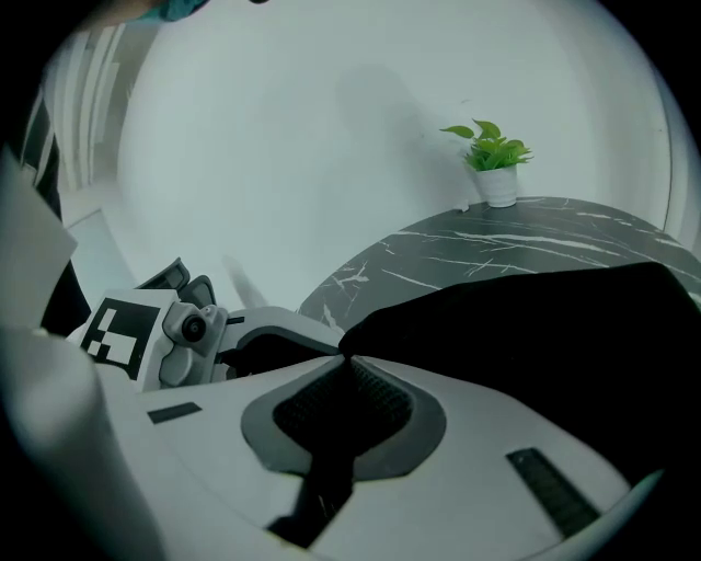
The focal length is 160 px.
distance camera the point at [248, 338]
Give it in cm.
10.8 cm

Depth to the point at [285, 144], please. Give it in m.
0.417 m

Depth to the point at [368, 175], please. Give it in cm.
43.5 cm

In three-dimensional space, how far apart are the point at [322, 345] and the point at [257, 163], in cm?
64.6 cm

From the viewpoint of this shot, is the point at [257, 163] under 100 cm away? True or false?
true

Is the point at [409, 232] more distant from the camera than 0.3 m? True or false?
true

